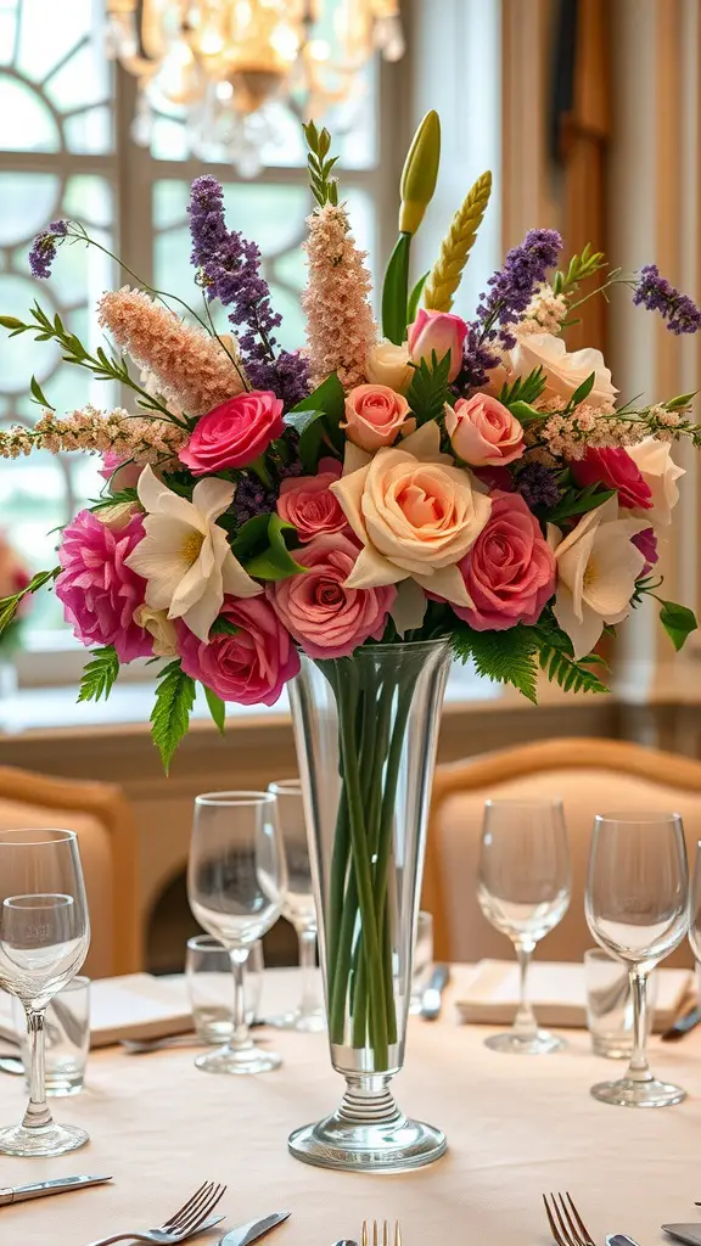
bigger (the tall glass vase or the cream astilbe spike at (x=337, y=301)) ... tall glass vase
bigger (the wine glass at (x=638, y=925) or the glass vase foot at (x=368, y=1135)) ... wine glass
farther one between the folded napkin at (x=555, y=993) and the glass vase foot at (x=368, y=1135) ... folded napkin
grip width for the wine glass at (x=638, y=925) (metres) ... 0.07
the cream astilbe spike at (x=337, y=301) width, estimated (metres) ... 0.04
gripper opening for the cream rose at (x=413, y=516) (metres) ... 0.09
